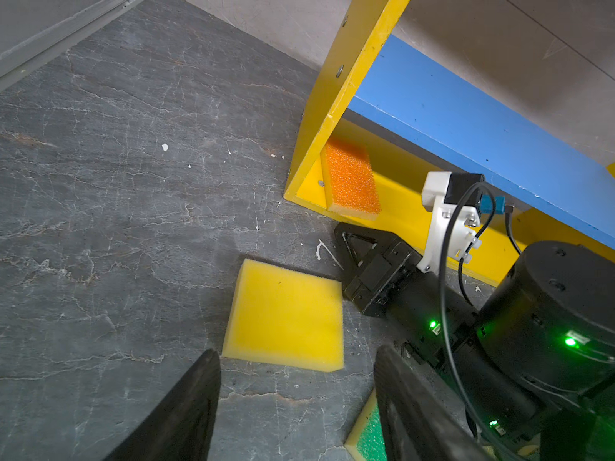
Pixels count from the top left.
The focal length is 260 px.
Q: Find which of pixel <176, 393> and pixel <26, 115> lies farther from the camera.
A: pixel <26, 115>
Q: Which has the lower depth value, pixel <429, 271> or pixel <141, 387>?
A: pixel <141, 387>
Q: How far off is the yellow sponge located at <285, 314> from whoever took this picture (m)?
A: 0.22 m
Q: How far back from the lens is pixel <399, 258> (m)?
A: 0.21 m
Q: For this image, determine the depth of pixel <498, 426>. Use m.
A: 0.18 m
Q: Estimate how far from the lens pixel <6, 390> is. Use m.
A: 0.15 m
